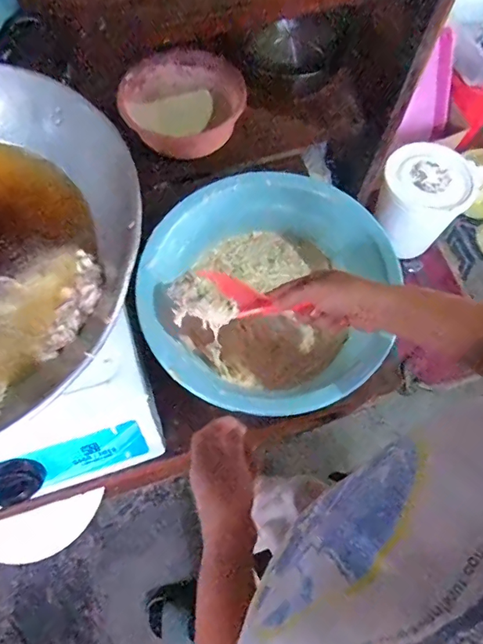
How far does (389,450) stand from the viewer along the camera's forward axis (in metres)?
0.278

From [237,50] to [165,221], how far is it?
58.7 centimetres

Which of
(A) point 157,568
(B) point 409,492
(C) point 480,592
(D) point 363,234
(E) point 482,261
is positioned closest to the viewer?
(C) point 480,592

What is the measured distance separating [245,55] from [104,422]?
2.580 feet

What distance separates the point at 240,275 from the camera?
598 millimetres

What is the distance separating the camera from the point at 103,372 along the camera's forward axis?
458 millimetres

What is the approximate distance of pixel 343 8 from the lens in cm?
88.5

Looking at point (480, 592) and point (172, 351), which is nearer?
point (480, 592)

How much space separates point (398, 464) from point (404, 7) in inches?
33.90

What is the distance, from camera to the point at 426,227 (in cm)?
127.0

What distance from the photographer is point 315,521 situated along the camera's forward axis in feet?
0.990

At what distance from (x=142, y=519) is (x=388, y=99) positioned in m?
1.166

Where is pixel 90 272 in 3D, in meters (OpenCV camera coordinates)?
(-0.138, -0.045, 0.415)

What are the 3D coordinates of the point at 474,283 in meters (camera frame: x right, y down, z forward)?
(0.748, -0.124, 1.458)

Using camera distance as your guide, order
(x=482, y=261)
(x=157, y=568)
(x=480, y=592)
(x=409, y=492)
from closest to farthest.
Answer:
(x=480, y=592)
(x=409, y=492)
(x=157, y=568)
(x=482, y=261)

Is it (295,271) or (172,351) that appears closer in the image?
(172,351)

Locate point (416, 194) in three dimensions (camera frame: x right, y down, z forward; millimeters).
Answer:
(461, -336, 1195)

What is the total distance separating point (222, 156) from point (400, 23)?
0.407 m

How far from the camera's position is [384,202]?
1.300 m

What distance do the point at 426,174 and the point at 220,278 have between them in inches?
36.64

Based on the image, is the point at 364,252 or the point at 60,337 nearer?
the point at 60,337

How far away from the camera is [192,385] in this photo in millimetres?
472

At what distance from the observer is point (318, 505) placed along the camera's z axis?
316 millimetres
